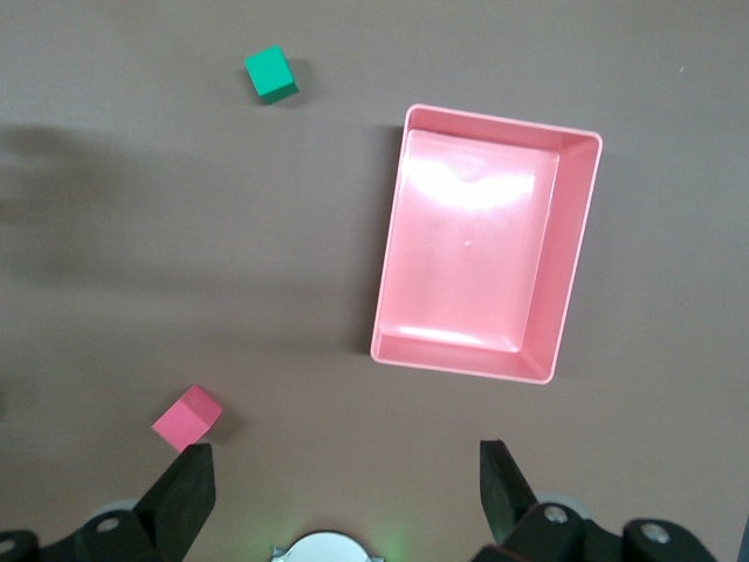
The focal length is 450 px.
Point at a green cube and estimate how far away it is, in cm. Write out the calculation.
Position in the image: (272, 76)
Edge pixels: (253, 83), (288, 68)
Size in pixels = √((288 − 253)² + (83 − 68)²) = 38 px
Physical size ≈ 5.0 cm
Distance = focal length × physical size ÷ size in pixels = 450 × 5.0 ÷ 38 = 59.2 cm
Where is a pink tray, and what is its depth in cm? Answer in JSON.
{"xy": [493, 190], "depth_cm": 65.1}
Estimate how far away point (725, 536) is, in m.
0.746
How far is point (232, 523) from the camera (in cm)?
73.5
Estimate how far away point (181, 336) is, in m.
0.684
